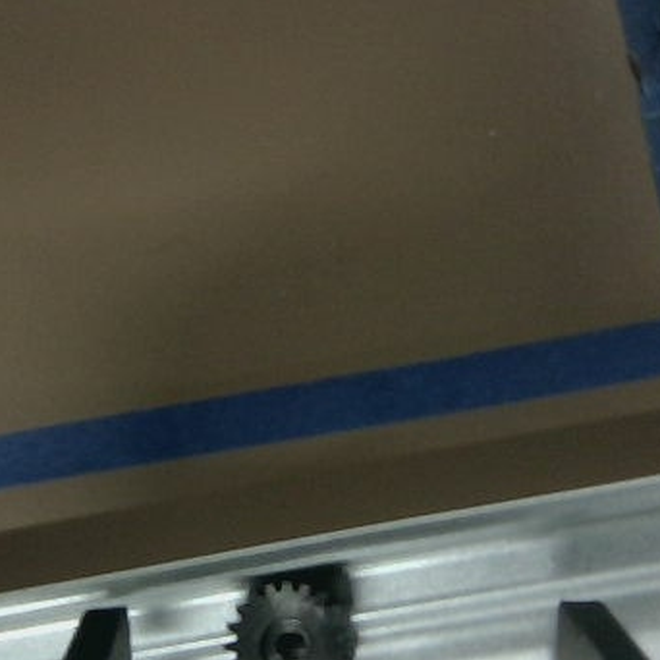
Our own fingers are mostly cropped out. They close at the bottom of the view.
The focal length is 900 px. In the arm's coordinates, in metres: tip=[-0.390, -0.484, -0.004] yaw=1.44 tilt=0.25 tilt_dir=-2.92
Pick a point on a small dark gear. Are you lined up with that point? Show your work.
Small dark gear: at (294, 647)
Spot straight below the gripper: (340, 643)
Offset right in the image ≈ -0.007 m
Offset up in the image ≈ 0.001 m
Image right, in the arm's axes = (cos(yaw), sin(yaw)) = (cos(1.44), sin(1.44)) = (0.130, 0.991)
Image up, in the arm's axes = (-sin(yaw), cos(yaw)) = (-0.991, 0.130)
Move = offset right * image right + offset up * image up = -0.007 * (0.130, 0.991) + 0.001 * (-0.991, 0.130) = (-0.002, -0.007) m
New position = tip + move = (-0.390, -0.484) + (-0.002, -0.007) = (-0.392, -0.491) m
Length of the move = sqrt((-0.002)^2 + (-0.007)^2) = 0.007 m
Lined up (within 0.02 m)? 0.007 < 0.02, so yes
